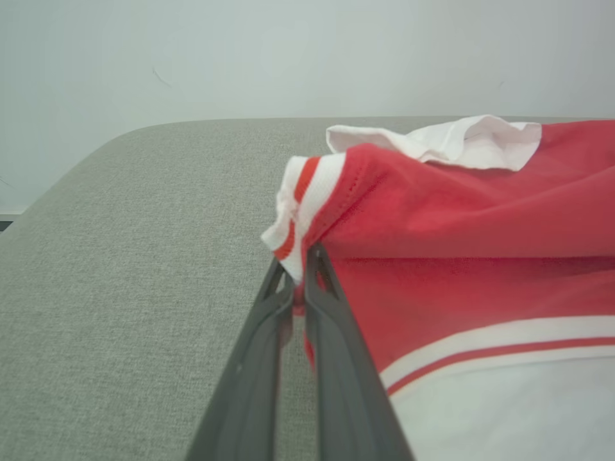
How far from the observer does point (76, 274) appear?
208mm

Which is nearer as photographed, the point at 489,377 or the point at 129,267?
the point at 489,377

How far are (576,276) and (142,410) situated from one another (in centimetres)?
24.2

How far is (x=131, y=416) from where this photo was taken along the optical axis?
0.464 feet

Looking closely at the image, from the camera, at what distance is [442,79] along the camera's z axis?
1.764 ft

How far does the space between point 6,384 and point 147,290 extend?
0.088 m

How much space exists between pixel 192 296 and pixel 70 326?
0.076 metres

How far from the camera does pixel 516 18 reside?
0.483 m

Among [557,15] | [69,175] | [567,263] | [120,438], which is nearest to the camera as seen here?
[120,438]

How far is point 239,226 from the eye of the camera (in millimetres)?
232

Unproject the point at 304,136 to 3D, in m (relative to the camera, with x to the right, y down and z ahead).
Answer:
(-0.004, -0.103, 0.349)

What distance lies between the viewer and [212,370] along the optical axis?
156 millimetres

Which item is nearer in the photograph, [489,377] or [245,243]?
[489,377]

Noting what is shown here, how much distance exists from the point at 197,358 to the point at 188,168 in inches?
8.04

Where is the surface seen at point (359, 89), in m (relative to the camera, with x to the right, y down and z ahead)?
(0.089, -0.243, 0.550)

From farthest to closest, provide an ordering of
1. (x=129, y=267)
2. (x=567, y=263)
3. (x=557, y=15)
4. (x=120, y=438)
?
(x=557, y=15), (x=129, y=267), (x=567, y=263), (x=120, y=438)

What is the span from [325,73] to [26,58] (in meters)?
0.533

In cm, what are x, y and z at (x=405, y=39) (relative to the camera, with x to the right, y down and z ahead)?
(15.5, -30.2, 50.5)

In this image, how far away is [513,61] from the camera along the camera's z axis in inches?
20.40

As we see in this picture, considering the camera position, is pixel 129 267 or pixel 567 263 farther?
pixel 129 267

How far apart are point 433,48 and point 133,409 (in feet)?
1.970

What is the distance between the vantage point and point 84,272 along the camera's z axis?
0.687ft

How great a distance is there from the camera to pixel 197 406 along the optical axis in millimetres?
144
